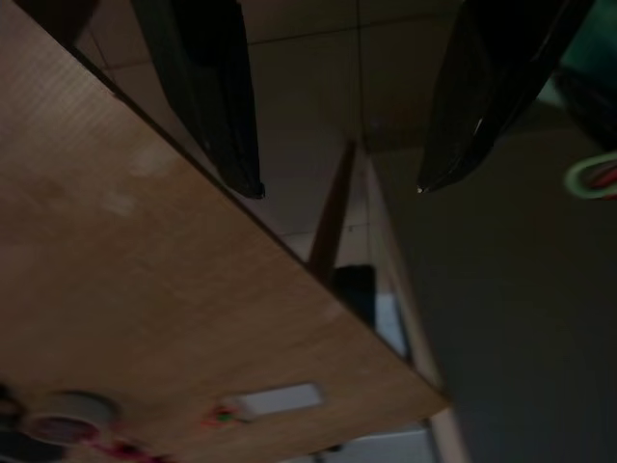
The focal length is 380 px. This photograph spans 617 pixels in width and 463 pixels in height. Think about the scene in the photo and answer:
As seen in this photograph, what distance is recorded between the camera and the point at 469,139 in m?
0.082

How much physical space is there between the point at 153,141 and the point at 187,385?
30.3cm

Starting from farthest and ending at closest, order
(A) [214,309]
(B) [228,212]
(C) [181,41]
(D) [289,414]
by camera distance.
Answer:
(D) [289,414] > (A) [214,309] > (B) [228,212] > (C) [181,41]

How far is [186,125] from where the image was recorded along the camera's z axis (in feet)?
0.265

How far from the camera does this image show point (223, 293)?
1.035 feet

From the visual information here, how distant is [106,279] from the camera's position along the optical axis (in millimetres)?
297

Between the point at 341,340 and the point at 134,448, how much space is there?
0.378 m

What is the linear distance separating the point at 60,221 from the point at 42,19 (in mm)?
126

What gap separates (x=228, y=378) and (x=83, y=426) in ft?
0.684

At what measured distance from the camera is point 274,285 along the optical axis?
31.2 cm

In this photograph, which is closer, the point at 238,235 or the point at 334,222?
the point at 238,235

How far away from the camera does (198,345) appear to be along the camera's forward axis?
14.49 inches

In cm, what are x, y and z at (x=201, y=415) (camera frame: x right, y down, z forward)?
(-13.4, 22.5, 47.6)

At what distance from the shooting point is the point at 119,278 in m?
0.297

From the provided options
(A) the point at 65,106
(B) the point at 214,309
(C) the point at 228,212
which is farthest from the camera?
(B) the point at 214,309

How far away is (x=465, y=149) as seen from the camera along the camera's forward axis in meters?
0.085

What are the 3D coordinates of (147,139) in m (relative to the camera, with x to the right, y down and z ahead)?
(-0.092, -0.055, 0.219)

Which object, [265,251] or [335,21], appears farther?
[335,21]

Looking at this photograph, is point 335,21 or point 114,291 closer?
point 114,291

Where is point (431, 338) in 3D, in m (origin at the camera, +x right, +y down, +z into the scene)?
(0.180, 0.150, 0.561)

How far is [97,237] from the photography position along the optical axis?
26.7cm

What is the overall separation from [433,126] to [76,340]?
14.84 inches

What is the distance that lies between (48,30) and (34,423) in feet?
1.425
